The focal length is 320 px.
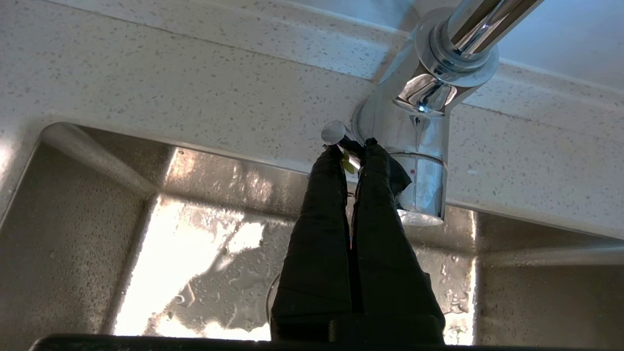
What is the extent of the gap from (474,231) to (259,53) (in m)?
0.269

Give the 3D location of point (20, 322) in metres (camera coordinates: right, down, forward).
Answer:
(-0.236, 0.113, 0.252)

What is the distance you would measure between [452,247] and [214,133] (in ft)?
1.147

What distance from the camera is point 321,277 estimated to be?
3.02 inches

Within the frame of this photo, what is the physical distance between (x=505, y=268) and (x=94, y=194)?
475 millimetres

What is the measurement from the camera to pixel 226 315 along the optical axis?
1.324 feet

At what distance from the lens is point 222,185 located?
326mm

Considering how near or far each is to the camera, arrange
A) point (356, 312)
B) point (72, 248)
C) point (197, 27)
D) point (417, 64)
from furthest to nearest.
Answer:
point (72, 248)
point (197, 27)
point (417, 64)
point (356, 312)

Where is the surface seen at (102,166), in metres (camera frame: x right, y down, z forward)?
(-0.201, -0.013, 0.296)

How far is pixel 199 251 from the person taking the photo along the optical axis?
0.413m

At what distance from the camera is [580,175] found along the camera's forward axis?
10.50 inches

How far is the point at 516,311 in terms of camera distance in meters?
0.380

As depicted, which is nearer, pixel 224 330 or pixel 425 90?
pixel 425 90

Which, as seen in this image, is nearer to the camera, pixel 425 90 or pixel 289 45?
pixel 425 90

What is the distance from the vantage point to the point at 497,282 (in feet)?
1.361

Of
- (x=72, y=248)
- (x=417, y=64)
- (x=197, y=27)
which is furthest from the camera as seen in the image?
(x=72, y=248)

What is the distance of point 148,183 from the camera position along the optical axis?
374 millimetres

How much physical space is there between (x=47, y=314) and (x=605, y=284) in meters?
0.507

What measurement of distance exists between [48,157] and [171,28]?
136mm

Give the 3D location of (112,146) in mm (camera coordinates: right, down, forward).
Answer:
(-171, -29, 266)

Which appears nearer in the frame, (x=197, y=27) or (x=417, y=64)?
(x=417, y=64)

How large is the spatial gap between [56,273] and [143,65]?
20.0 centimetres

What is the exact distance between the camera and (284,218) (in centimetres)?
42.6
